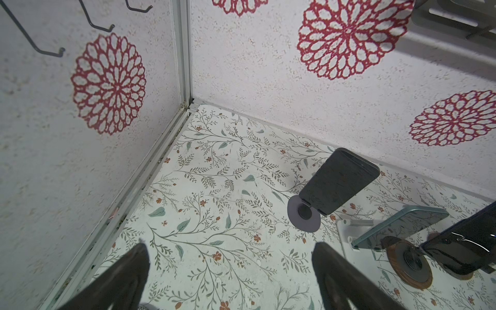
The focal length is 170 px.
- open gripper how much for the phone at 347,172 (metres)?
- 0.073 meters
